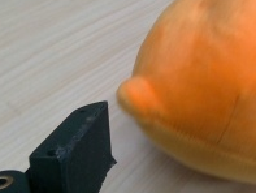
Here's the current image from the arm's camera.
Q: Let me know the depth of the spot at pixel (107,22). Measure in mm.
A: About 303 millimeters.
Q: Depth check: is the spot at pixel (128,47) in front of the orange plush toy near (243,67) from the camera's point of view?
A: no
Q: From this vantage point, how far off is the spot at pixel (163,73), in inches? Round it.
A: Estimated at 5 inches.
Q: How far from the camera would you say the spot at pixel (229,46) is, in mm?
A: Roughly 124 millimeters from the viewpoint.
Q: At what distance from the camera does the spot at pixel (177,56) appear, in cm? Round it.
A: Its depth is about 13 centimeters.
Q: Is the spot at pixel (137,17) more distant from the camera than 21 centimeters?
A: yes
